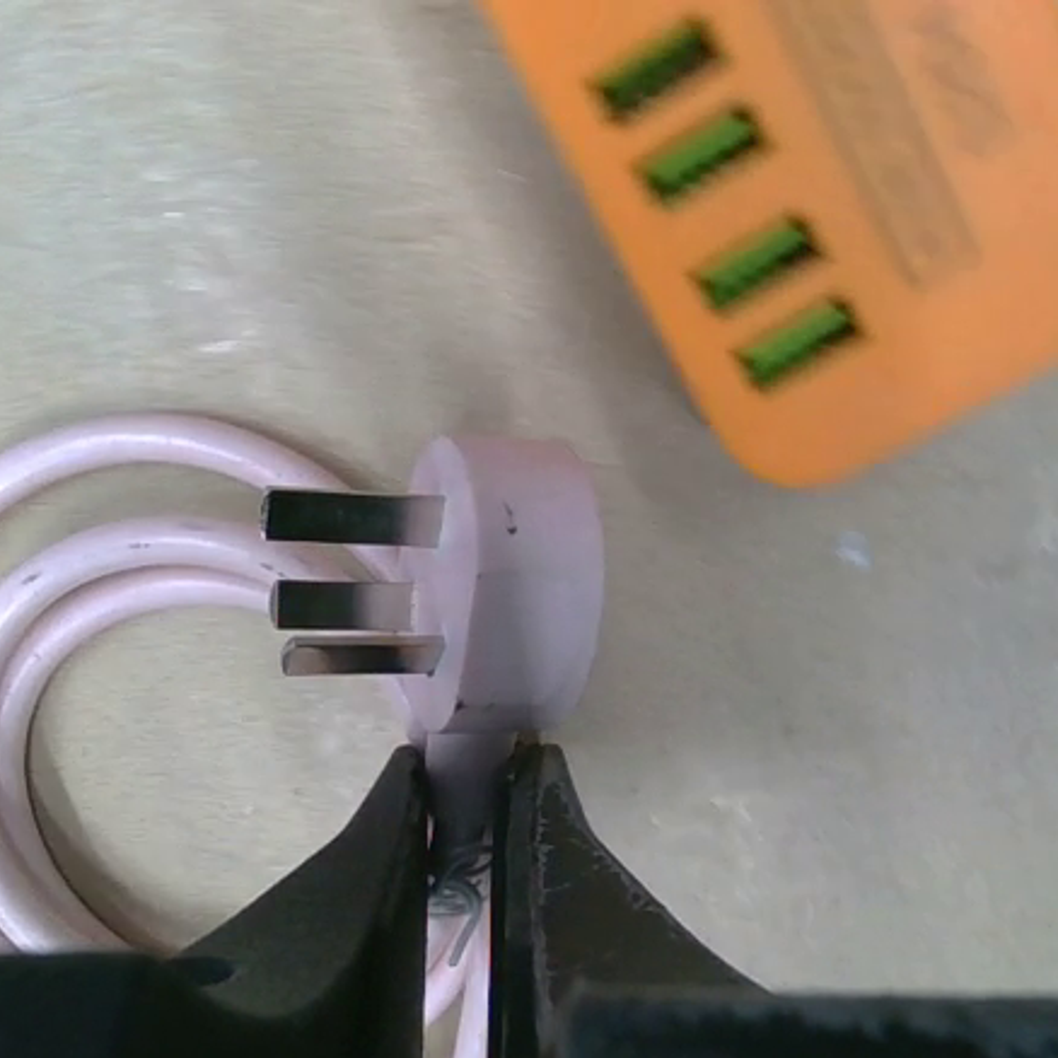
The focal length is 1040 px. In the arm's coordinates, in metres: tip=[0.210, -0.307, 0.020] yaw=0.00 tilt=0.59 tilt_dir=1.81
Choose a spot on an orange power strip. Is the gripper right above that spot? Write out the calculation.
Orange power strip: pixel (834, 218)
Where the gripper would land: (501, 728)
Offset right in the picture ≈ 0.040 m
Offset up in the picture ≈ 0.072 m
Picture right, in the arm's axes = (cos(yaw), sin(yaw)) = (cos(0.00), sin(0.00)) = (1.000, 0.000)
Picture up, in the arm's axes = (-sin(yaw), cos(yaw)) = (0.000, 1.000)
Move = offset right × picture right + offset up × picture up = 0.040 × (1.000, 0.000) + 0.072 × (0.000, 1.000) = (0.040, 0.072) m
Goal = tip + move = (0.210, -0.307) + (0.040, 0.072) = (0.250, -0.235) m
Length of the move = √(0.040² + 0.072²) = 0.082 m
Lined up (within 0.02 m)? 0.082 ≥ 0.02, so no
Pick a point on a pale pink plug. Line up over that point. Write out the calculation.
Pale pink plug: pixel (520, 580)
Where the gripper would land: (501, 728)
Offset right in the picture ≈ 0.007 m
Offset up in the picture ≈ 0.032 m
Picture right, in the arm's axes = (cos(yaw), sin(yaw)) = (cos(0.00), sin(0.00)) = (1.000, 0.000)
Picture up, in the arm's axes = (-sin(yaw), cos(yaw)) = (0.000, 1.000)
Move = offset right × picture right + offset up × picture up = 0.007 × (1.000, 0.000) + 0.032 × (0.000, 1.000) = (0.007, 0.032) m
Goal = tip + move = (0.210, -0.307) + (0.007, 0.032) = (0.217, -0.275) m
Length of the move = √(0.007² + 0.032²) = 0.033 m
Lined up before the move (within 0.02 m)? 0.033 ≥ 0.02, so no
